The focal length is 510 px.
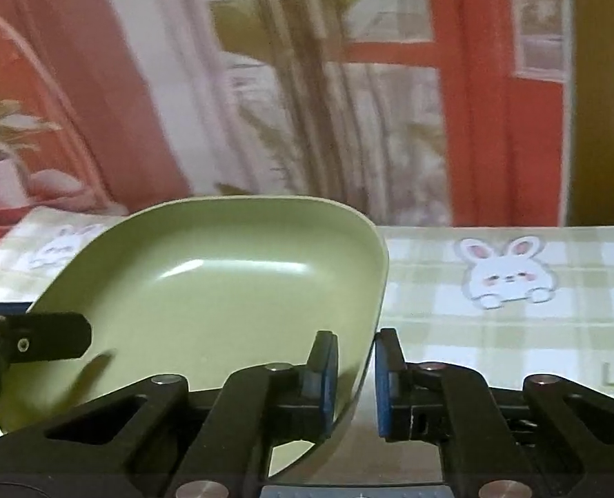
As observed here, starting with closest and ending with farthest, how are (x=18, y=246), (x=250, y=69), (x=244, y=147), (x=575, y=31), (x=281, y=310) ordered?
(x=281, y=310) → (x=575, y=31) → (x=250, y=69) → (x=244, y=147) → (x=18, y=246)

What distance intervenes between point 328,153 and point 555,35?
23.6 centimetres

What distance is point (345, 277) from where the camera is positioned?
0.639 ft

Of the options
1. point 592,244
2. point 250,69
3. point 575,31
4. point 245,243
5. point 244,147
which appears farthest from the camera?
point 244,147

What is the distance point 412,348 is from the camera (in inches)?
13.51

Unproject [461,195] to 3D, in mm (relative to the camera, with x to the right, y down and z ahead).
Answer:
(143, -49, 462)

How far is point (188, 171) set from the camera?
0.558 metres

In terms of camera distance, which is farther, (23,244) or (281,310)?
(23,244)

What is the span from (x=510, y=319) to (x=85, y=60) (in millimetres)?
466

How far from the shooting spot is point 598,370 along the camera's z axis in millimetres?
286

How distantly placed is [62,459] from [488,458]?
0.192 ft

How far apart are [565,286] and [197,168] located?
388 mm

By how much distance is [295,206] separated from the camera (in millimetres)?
206

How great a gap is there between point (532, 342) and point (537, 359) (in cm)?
1.5

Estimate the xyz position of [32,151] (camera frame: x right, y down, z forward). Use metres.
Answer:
(-0.354, -0.120, 0.587)

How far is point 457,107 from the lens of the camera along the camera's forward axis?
407 millimetres

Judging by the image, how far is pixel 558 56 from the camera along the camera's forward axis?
35.2 cm

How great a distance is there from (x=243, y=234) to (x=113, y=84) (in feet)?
1.201

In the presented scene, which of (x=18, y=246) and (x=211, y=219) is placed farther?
(x=18, y=246)

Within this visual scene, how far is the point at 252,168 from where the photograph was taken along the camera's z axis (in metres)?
0.530

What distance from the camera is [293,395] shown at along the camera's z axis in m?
0.097

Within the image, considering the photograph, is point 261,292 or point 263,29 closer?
point 261,292

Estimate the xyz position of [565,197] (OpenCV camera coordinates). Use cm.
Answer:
(23.2, -4.5, 42.2)
